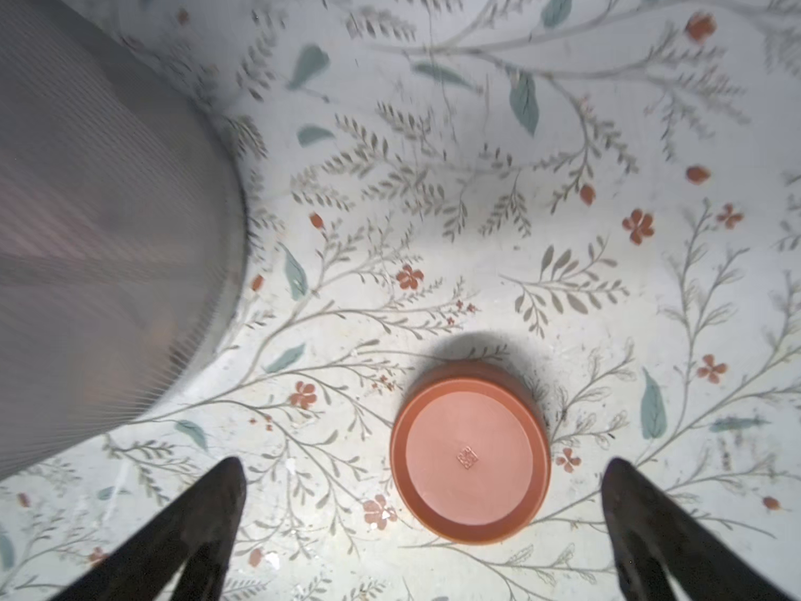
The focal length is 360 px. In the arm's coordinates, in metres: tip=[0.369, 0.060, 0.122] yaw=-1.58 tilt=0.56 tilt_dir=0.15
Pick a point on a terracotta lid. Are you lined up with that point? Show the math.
Terracotta lid: at (469, 448)
Where the gripper would land: (446, 395)
Gap right in the image: about 0.011 m
Gap up in the image: about -0.026 m
Image right, in the arm's axes = (cos(yaw), sin(yaw)) = (cos(-1.58), sin(-1.58)) = (-0.009, -1.000)
Image up, in the arm's axes = (-sin(yaw), cos(yaw)) = (1.000, -0.009)
Move = gap right * image right + gap up * image up = 0.011 * (-0.009, -1.000) + (-0.026) * (1.000, -0.009) = (-0.026, -0.011) m
Target = tip + move = (0.369, 0.060) + (-0.026, -0.011) = (0.343, 0.049) m
Distance to move = sqrt((-0.026)^2 + (-0.011)^2) = 0.028 m
Lined up (within 0.02 m)? 0.028 >= 0.02, so no
